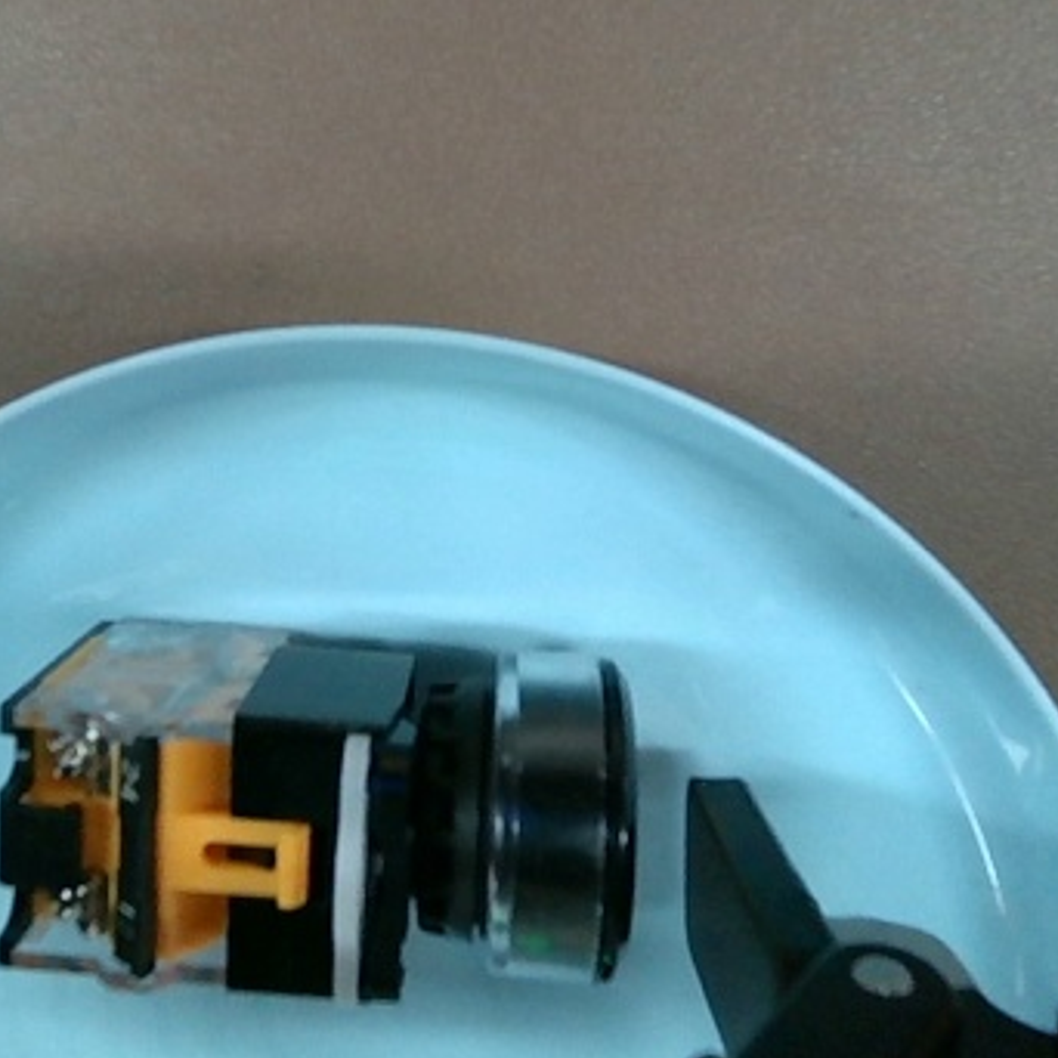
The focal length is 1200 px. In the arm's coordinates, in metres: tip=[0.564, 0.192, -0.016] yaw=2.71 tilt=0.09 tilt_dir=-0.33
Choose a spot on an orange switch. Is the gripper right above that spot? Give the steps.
Orange switch: pixel (313, 821)
Spot straight below the gripper: (339, 807)
Gap right in the image ≈ 0.005 m, after correcting for the viewing angle (in raw pixels, the point is left of the landing spot)
Gap up in the image ≈ 0.019 m
Image right, in the arm's axes = (cos(yaw), sin(yaw)) = (cos(2.71), sin(2.71)) = (-0.908, 0.418)
Image up, in the arm's axes = (-sin(yaw), cos(yaw)) = (-0.418, -0.908)
Move = gap right × image right + gap up × image up = 0.005 × (-0.908, 0.418) + 0.019 × (-0.418, -0.908) = (-0.012, -0.015) m
Target = tip + move = (0.564, 0.192) + (-0.012, -0.015) = (0.552, 0.177) m
Length of the move = √((-0.012)² + (-0.015)²) = 0.019 m
Lined up (within 0.02 m)? 0.019 < 0.02, so yes
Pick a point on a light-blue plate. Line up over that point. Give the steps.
Light-blue plate: pixel (344, 468)
Spot straight below the gripper: (339, 807)
Gap right in the image ≈ 0.004 m
Gap up in the image ≈ 0.049 m
Image right, in the arm's axes = (cos(yaw), sin(yaw)) = (cos(2.71), sin(2.71)) = (-0.908, 0.418)
Image up, in the arm's axes = (-sin(yaw), cos(yaw)) = (-0.418, -0.908)
Move = gap right × image right + gap up × image up = 0.004 × (-0.908, 0.418) + 0.049 × (-0.418, -0.908) = (-0.024, -0.043) m
Target = tip + move = (0.564, 0.192) + (-0.024, -0.043) = (0.540, 0.149) m
Length of the move = √((-0.024)² + (-0.043)²) = 0.049 m
Already lined up (within 0.02 m)? 0.049 ≥ 0.02, so no
